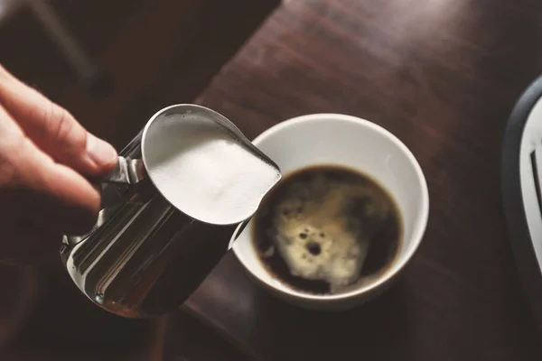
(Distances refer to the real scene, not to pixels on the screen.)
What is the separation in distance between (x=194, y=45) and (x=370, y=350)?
0.94m

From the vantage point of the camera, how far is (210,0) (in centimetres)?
128

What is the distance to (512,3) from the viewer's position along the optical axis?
60 cm

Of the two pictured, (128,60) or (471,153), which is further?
(128,60)

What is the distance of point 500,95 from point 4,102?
445 mm

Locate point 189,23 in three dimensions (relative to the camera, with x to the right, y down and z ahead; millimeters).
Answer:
(-186, -358, 1264)

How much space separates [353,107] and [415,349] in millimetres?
238

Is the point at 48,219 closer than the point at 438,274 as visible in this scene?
Yes

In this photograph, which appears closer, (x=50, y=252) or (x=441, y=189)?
(x=50, y=252)

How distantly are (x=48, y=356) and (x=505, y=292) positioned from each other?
0.52 metres

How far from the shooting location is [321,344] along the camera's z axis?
45 centimetres

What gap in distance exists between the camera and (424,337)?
442 millimetres

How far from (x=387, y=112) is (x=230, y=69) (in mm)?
171

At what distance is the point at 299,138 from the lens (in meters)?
0.50

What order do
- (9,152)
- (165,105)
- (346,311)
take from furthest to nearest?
(165,105), (346,311), (9,152)

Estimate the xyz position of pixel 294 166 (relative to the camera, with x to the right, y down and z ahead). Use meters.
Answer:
(0.02, -0.01, 0.52)

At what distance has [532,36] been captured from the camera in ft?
1.89

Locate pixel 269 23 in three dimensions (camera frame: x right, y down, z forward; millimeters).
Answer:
(-2, -175, 620)

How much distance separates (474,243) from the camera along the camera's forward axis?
48 centimetres

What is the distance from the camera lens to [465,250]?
1.55 ft

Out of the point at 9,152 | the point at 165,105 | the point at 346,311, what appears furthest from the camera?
the point at 165,105

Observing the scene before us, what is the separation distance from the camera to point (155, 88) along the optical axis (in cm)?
119

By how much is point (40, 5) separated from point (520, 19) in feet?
3.10
